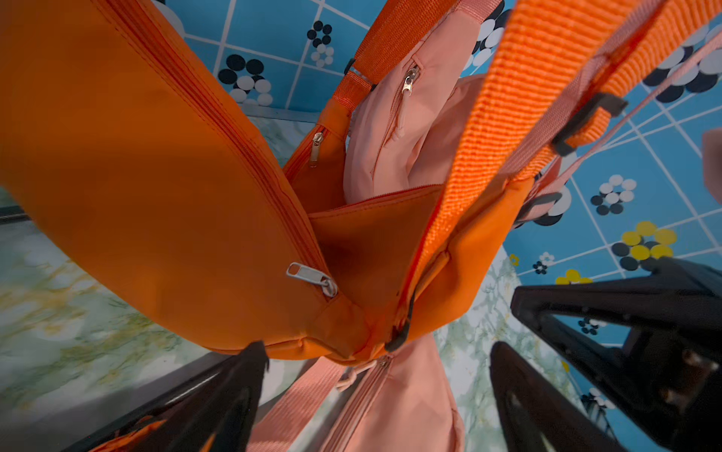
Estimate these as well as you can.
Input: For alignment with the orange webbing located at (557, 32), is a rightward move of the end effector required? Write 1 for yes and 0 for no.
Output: 1
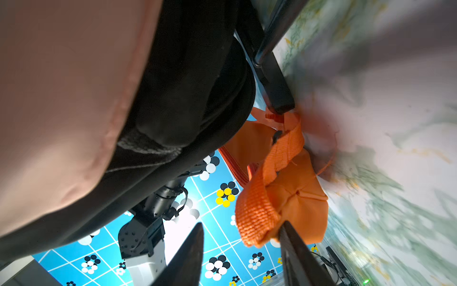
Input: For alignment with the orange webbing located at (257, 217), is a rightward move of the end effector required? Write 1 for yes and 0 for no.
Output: 1
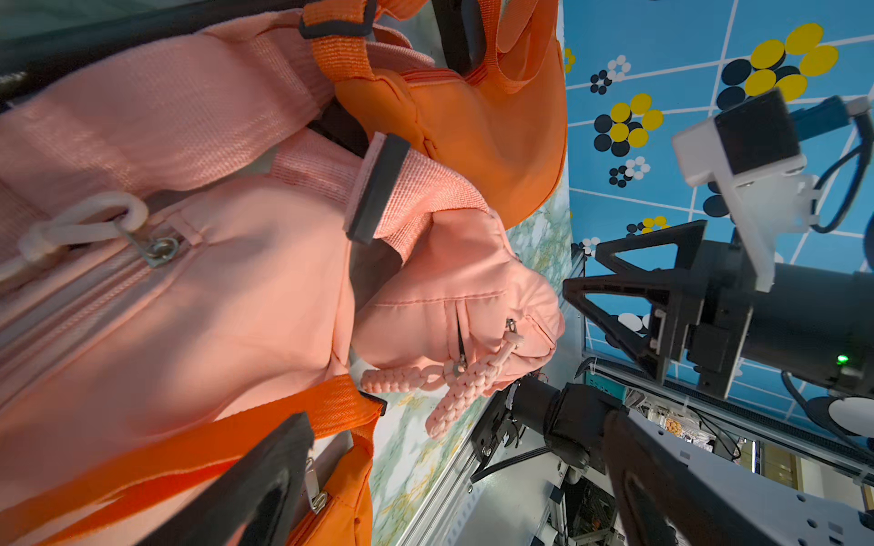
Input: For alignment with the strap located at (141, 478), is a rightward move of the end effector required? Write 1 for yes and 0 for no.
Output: 0
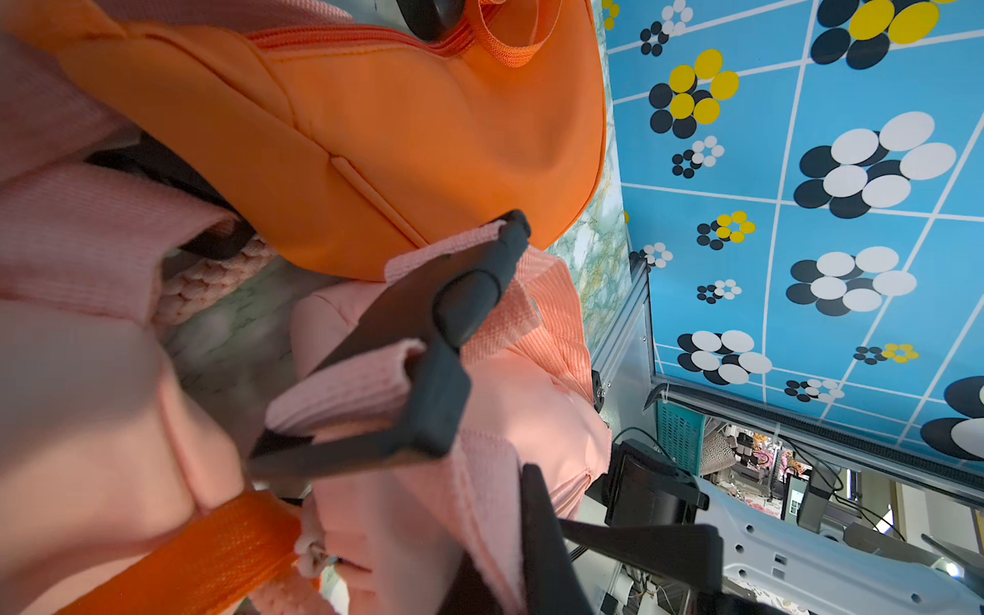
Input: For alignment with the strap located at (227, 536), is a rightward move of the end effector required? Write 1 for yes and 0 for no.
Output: 0
